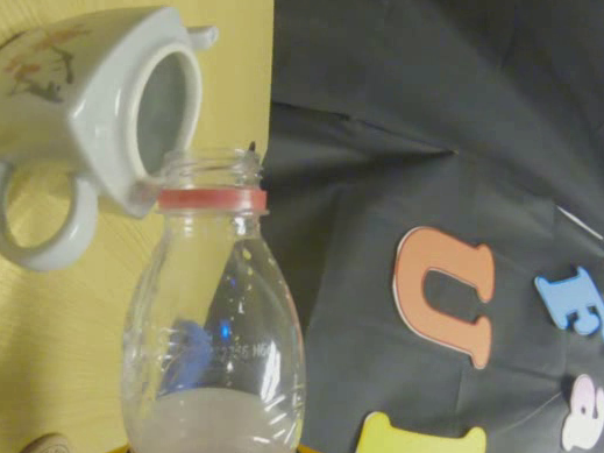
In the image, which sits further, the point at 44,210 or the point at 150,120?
the point at 44,210

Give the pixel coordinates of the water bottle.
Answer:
(213,326)

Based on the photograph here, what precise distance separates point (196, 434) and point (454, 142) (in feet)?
3.729

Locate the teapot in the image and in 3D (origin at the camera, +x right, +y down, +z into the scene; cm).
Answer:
(77, 99), at (-4.3, -3.2, 6.3)

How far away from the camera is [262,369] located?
0.093m

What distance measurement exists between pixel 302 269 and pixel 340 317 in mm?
134

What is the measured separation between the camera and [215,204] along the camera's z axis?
0.096 meters

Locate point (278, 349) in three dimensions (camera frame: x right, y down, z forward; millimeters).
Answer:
(-6, 38, 98)

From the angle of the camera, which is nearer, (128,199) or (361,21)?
(128,199)

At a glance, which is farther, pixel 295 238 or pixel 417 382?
pixel 295 238

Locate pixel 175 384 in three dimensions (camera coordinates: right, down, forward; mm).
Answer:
(-32, 47, 85)

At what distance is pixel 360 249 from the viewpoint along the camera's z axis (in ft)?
2.682

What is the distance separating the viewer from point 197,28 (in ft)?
0.405

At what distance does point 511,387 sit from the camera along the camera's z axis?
0.734 metres

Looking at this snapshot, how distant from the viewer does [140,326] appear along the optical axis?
90 mm

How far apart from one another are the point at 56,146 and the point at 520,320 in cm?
106.4

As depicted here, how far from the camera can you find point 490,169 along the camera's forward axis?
1.072 metres

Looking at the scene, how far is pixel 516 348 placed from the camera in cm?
80.4

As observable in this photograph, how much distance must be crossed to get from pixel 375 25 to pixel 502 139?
0.489 meters
